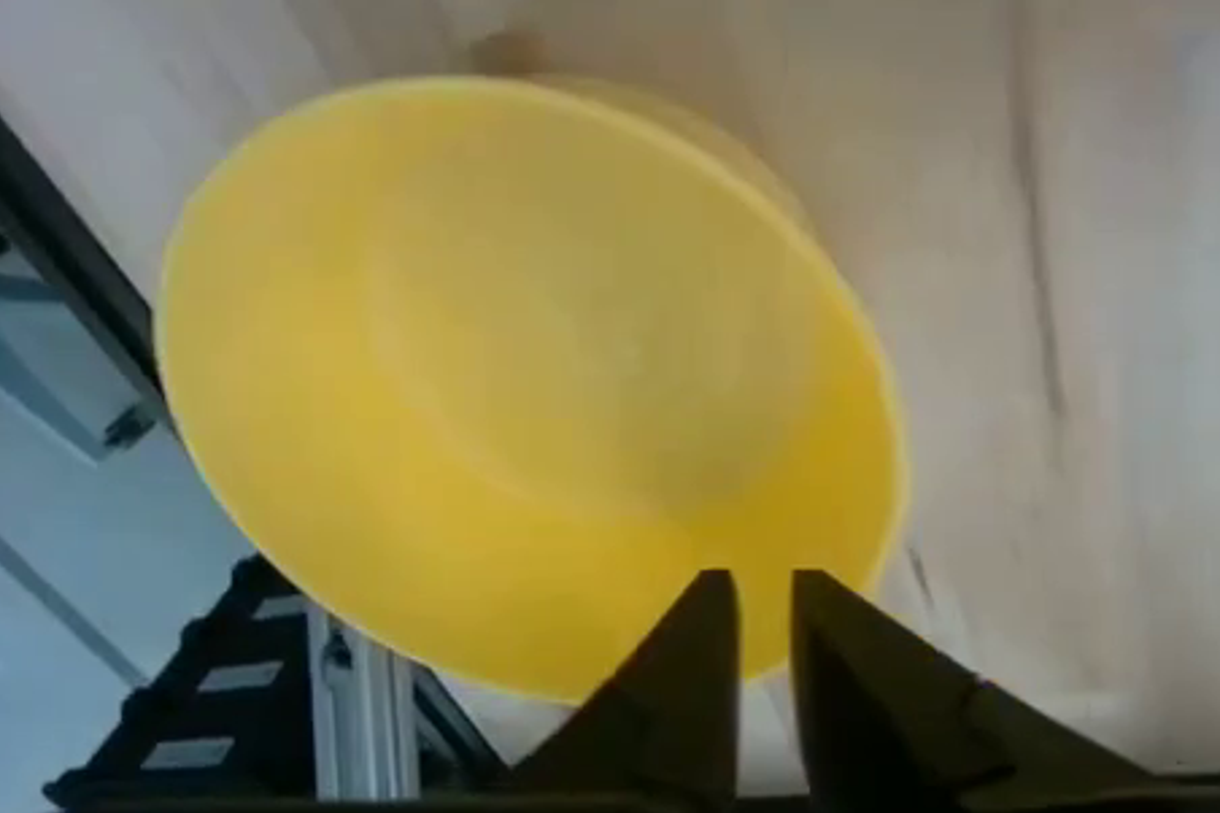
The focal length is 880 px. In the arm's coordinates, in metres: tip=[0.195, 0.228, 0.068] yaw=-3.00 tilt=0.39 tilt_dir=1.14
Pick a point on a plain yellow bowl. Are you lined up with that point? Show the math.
Plain yellow bowl: at (524, 374)
Where the gripper would land: (831, 376)
Offset right in the picture ≈ -0.059 m
Offset up in the picture ≈ -0.012 m
Picture right, in the arm's axes = (cos(yaw), sin(yaw)) = (cos(-3.00), sin(-3.00)) = (-0.990, -0.141)
Picture up, in the arm's axes = (-sin(yaw), cos(yaw)) = (0.141, -0.990)
Move = offset right × picture right + offset up × picture up = -0.059 × (-0.990, -0.141) + (-0.012) × (0.141, -0.990) = (0.057, 0.020) m
New position = tip + move = (0.195, 0.228) + (0.057, 0.020) = (0.252, 0.248) m
Distance to move = √(0.057² + 0.020²) = 0.060 m
Lined up (within 0.02 m)? 0.060 ≥ 0.02, so no
